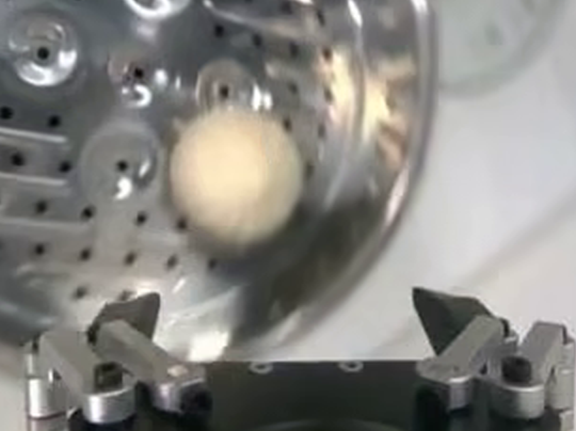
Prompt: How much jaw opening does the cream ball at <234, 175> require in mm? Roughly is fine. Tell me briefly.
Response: About 72 mm, judging by the image.

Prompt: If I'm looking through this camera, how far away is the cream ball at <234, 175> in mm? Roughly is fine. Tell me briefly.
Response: It's 319 mm away.

